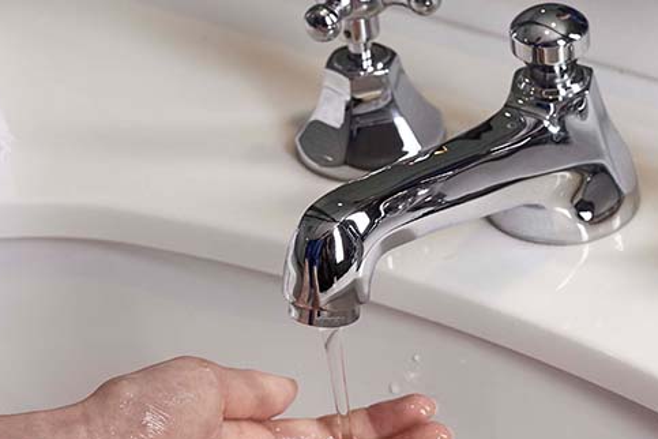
Q1. Determine whether the curved faucet spout is narrower than 2.5 in.
A1. Yes.

Q2. Depth to the curved faucet spout, please.
A2. 39.1 in.

